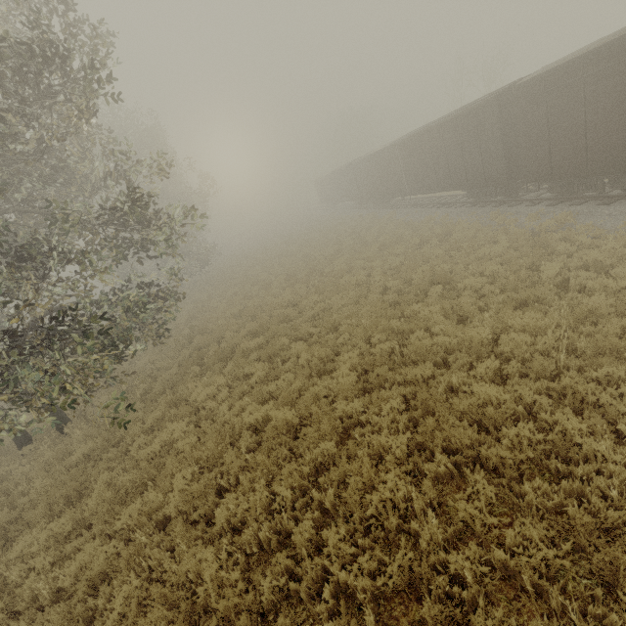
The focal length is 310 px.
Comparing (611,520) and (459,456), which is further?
(459,456)

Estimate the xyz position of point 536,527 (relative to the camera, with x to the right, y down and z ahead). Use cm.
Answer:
(272, 262, 381)

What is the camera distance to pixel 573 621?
326 centimetres

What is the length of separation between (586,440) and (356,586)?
365 centimetres

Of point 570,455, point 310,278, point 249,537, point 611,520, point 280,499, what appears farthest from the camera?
point 310,278

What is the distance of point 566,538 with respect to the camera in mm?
3793

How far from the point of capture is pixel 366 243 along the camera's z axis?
2012 centimetres

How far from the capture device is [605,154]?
32.8 feet

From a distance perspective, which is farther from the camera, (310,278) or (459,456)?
(310,278)

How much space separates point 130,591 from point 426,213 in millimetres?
22361

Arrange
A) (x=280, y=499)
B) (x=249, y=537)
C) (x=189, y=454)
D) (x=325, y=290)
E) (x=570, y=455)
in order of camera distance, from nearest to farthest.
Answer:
(x=570, y=455) → (x=249, y=537) → (x=280, y=499) → (x=189, y=454) → (x=325, y=290)

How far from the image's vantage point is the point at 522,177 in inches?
559

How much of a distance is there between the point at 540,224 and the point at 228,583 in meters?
14.2

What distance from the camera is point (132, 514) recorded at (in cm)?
596

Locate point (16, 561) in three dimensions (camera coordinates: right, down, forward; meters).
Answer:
(-6.14, 5.15, 6.48)

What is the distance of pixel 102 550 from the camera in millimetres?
5766

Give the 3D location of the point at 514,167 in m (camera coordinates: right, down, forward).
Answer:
(9.00, -6.47, 13.95)

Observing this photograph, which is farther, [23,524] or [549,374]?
[23,524]

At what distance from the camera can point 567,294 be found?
7.86 m

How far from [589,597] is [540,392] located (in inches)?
120

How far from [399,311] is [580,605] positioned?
7.11 metres

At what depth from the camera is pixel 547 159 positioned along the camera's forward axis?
11.9m
